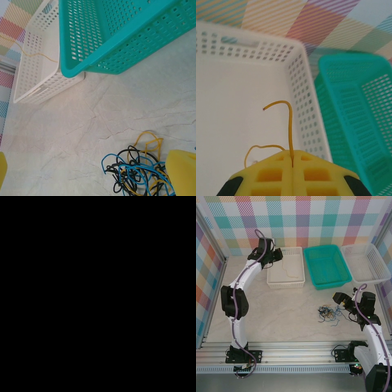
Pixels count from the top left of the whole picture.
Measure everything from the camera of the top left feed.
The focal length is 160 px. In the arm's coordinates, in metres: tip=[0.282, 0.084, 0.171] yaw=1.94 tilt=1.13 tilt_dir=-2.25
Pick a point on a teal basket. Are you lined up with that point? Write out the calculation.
Teal basket: at (85, 41)
Going straight down, the gripper lands at: (182, 166)
Offset right in the picture ≈ -0.099 m
Offset up in the picture ≈ 0.232 m
Picture right, in the arm's axes = (cos(yaw), sin(yaw)) = (cos(1.94), sin(1.94)) = (-0.361, 0.933)
Picture up, in the arm's axes = (-sin(yaw), cos(yaw)) = (-0.933, -0.361)
Move = offset right × picture right + offset up × picture up = -0.099 × (-0.361, 0.933) + 0.232 × (-0.933, -0.361) = (-0.181, -0.176) m
New position = tip + move = (0.282, 0.084) + (-0.181, -0.176) = (0.101, -0.092) m
Distance to move = √((-0.181)² + (-0.176)²) = 0.252 m
Lined up (within 0.02 m)? 0.252 ≥ 0.02, so no
